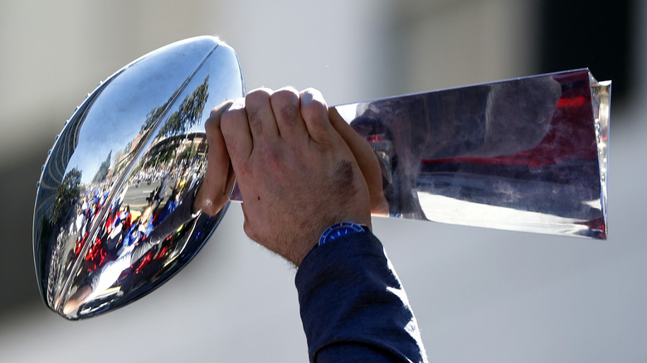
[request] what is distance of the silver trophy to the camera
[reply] 95.1 centimeters.
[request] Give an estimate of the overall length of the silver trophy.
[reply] Somewhere around 51.0 centimeters.
